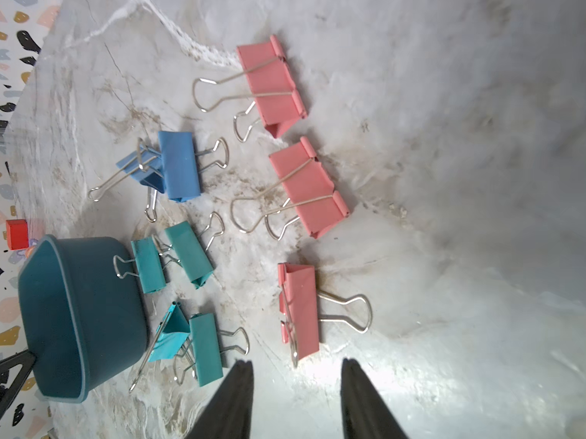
### If you cropped rows off the bottom of the photo one at a time, which of the teal clip seen at <150, 276> or the pink binder clip seen at <277, 101> would disappear first?
Options: the pink binder clip | the teal clip
the teal clip

### Counting sideways only, which of the blue binder clip seen at <175, 141> or the pink binder clip seen at <277, 101> sits farther from the right side of the frame?
Options: the blue binder clip | the pink binder clip
the blue binder clip

### If the wrist rolled 180 degrees so the camera is upside down, would the blue binder clip seen at <175, 141> show up to the left or right of the pink binder clip seen at <277, 101>?
Options: right | left
right

